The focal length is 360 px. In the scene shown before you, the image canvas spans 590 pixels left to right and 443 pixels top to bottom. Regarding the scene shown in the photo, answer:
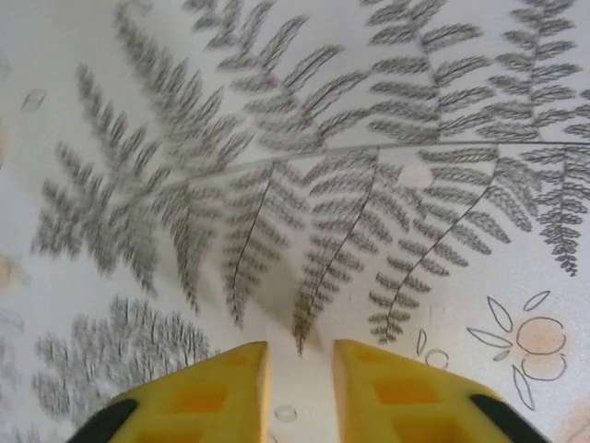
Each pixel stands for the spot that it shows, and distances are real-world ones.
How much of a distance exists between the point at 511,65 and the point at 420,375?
0.065m

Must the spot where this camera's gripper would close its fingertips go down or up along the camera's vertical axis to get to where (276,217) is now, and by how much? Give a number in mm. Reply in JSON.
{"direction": "up", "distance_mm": 37}

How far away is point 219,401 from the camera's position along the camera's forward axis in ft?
0.233

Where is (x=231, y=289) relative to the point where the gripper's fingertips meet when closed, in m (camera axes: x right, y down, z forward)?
(-0.019, -0.017, 0.003)

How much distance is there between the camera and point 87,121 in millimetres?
92

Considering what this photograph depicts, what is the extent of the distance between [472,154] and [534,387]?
0.060 metres

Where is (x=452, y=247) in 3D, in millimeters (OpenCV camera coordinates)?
(36, 6, 83)

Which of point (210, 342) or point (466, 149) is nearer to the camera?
point (466, 149)

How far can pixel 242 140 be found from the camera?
0.086 metres

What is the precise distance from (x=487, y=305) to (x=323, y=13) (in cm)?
7.6

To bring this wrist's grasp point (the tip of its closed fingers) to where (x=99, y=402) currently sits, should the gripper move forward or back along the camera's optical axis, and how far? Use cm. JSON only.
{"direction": "forward", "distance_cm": 2.2}

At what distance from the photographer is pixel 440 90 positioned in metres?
0.076

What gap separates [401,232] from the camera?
8.4 cm

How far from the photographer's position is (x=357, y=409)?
6.5 centimetres

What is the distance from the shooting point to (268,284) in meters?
0.094

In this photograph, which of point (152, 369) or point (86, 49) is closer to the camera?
point (86, 49)

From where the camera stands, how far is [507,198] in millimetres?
78

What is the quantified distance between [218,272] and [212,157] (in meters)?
0.030

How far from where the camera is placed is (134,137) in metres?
0.090

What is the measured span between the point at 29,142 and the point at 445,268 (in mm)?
113

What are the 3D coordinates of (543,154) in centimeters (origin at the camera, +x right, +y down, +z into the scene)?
(5.2, -1.4, 7.5)

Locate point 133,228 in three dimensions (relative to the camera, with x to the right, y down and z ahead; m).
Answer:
(-0.044, 0.002, 0.097)

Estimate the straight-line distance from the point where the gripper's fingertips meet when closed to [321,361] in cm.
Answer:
0.6

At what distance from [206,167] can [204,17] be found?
34 millimetres
